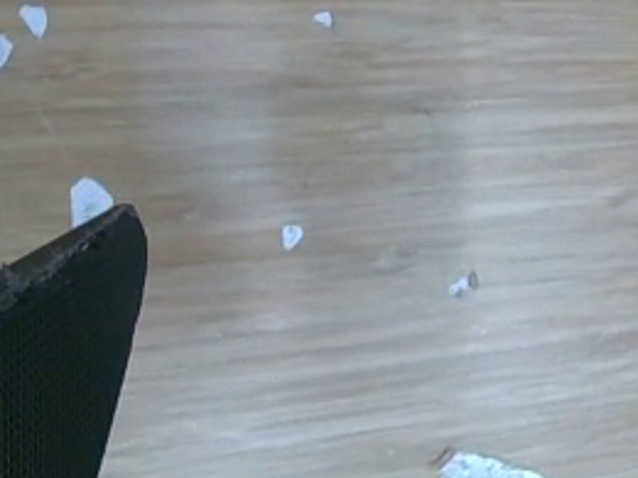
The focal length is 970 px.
Can you tell how far pixel x=455, y=462 is from the camera in meters? No need to be exact.

0.26 meters

Can you tell how far pixel x=143, y=45 is from the camera in meters? No need to be exact.

0.23 meters

Can you tell how far pixel x=172, y=197 is from the camera in meters? No need to be exact.

0.23 meters

